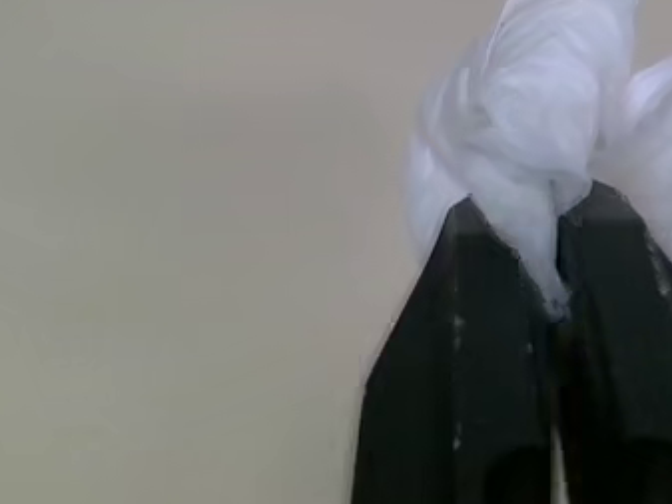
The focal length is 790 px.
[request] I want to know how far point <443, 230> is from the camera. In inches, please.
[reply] Point <443, 230> appears at a camera distance of 3.0 inches.
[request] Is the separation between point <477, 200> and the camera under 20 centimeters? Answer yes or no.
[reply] Yes.
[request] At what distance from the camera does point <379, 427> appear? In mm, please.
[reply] In camera coordinates, point <379, 427> has a depth of 66 millimeters.
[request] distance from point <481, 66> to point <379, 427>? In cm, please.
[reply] From point <481, 66> to point <379, 427> it is 5.0 centimeters.
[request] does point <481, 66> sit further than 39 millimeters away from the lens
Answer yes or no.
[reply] Yes.
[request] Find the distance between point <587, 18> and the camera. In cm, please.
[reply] Along the camera's viewing axis, point <587, 18> is 9.5 centimeters out.
